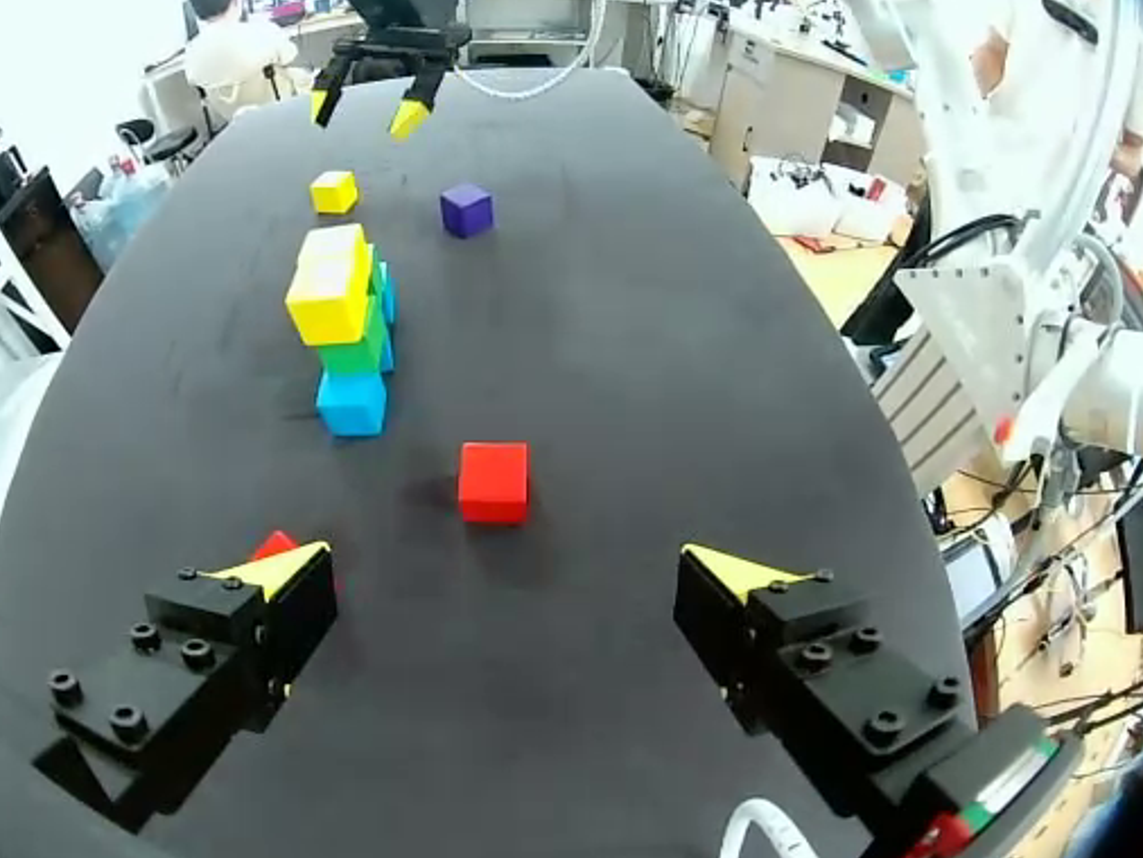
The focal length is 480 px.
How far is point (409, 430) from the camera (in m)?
0.27
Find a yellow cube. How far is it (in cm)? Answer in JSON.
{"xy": [328, 290], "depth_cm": 20.7}
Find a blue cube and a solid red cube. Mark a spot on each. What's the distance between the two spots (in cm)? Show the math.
Blue cube: pixel (348, 400), depth ~ 24.0 cm
Solid red cube: pixel (493, 468), depth ~ 22.0 cm
Difference in the image plane ~ 8.2 cm
Depth difference = 24.0 - 22.0 = 2.0 cm
Straight-line distance = sqrt(difference in the image plane**2 + depth difference**2) = sqrt(8.2**2 + 2.0**2) = 8.4 cm
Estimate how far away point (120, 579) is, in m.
0.20
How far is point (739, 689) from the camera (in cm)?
7.0
